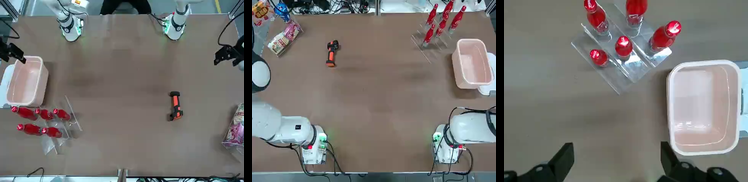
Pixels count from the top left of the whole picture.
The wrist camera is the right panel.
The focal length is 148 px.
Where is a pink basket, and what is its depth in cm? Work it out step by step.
Pixel: (735, 110)
Edge pixels: (667, 110), (740, 105)
Span in pixels = √((740 - 667)² + (110 - 105)²) = 73 px
Actual span ≈ 25.5 cm
Depth = focal length · actual span / span in pixels = 148 · 25.5 / 73 = 51.7 cm
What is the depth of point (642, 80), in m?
0.63
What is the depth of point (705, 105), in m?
0.64
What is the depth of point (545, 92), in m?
0.65
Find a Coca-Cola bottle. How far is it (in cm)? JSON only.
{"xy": [624, 47], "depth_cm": 35.7}
